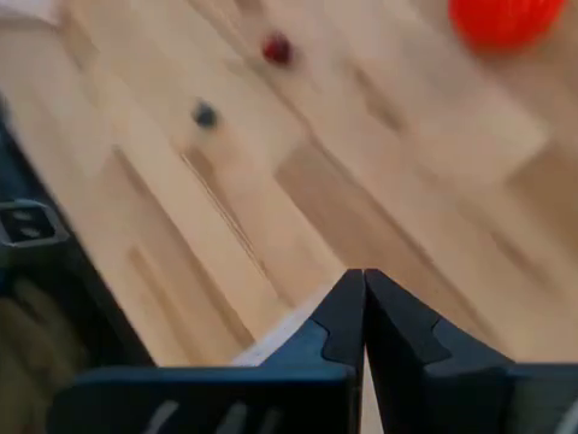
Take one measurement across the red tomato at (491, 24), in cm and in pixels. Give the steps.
Real size: about 4.1 cm
Edge pixels: (455, 24), (549, 24)
Apparent size = 549 - 455 = 94 px
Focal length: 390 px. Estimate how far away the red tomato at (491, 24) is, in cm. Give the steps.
Depth = focal length * real size / apparent size = 390 * 4.1 / 94 = 17.0 cm
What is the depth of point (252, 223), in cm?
26.9
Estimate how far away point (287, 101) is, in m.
0.253
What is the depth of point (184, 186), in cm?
29.1
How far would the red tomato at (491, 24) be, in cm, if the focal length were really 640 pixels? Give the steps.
Depth = focal length * real size / apparent size = 640 * 4.1 / 94 = 27.9 cm
